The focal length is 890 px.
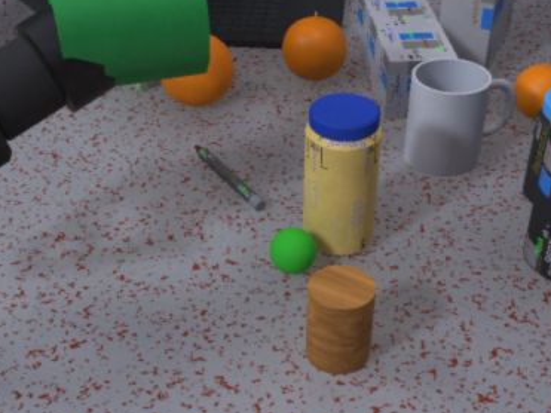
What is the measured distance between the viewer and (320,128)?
2.342 ft

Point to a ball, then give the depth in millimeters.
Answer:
[293, 250], 737 millimeters

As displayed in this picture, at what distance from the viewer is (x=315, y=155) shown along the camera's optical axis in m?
0.728

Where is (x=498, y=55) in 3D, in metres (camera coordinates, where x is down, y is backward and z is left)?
(-0.184, -1.104, -0.272)

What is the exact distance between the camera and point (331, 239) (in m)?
0.766

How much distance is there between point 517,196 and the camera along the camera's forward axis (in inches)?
33.77

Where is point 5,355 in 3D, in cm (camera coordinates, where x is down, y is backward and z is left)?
(11.5, -68.1, 20.9)

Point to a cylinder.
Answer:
(339, 318)

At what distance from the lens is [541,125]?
80.1cm

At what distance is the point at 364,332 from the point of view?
2.133 feet

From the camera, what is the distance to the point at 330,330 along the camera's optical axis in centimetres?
64.2

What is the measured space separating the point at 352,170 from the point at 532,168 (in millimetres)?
201

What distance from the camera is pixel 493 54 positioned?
42.52 inches
